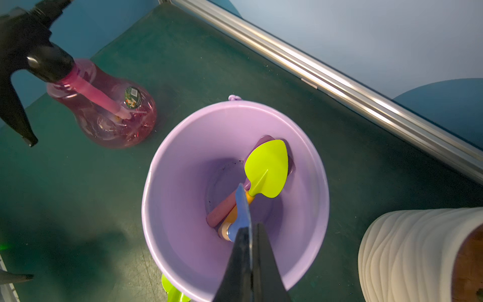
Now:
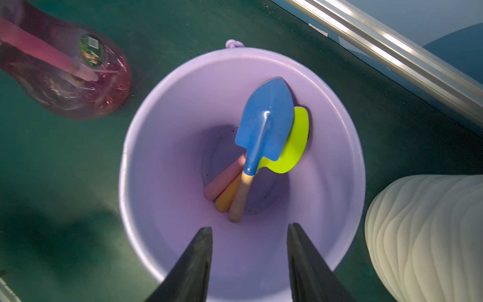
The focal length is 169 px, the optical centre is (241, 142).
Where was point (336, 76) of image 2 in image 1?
[324, 120]
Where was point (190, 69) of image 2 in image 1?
[202, 115]
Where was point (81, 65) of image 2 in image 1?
[121, 107]
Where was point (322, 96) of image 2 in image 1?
[297, 136]
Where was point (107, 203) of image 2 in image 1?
[120, 223]
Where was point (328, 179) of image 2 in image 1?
[307, 203]
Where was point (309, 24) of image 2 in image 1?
[301, 79]
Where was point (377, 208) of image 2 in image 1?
[365, 243]
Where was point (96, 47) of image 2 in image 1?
[136, 95]
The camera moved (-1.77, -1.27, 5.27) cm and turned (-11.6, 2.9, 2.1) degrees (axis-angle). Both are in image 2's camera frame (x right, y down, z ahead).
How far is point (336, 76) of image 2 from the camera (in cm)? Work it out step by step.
Match in image 1: (324, 120)
Lens distortion: small
With the camera's turn undone = (324, 120) rotated by (11.6, -2.9, -2.1) degrees = (316, 82)
Parallax in x = 316 - 336 = -20 px
Pixels from centre = 316 - 241 = 75 px
Depth = (focal length · move right - pixels from centre · move ahead) / parallax = (169 · (-1.77) - 75 · 5.27) / (-20) = (-299.13 - 395.25) / (-20) = -694.38 / (-20) = 34.7 cm
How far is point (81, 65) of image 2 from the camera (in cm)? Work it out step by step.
Match in image 1: (121, 107)
Lens distortion: small, but non-square pixels can throw off triangulation
Estimated depth ≈ 23.8 cm
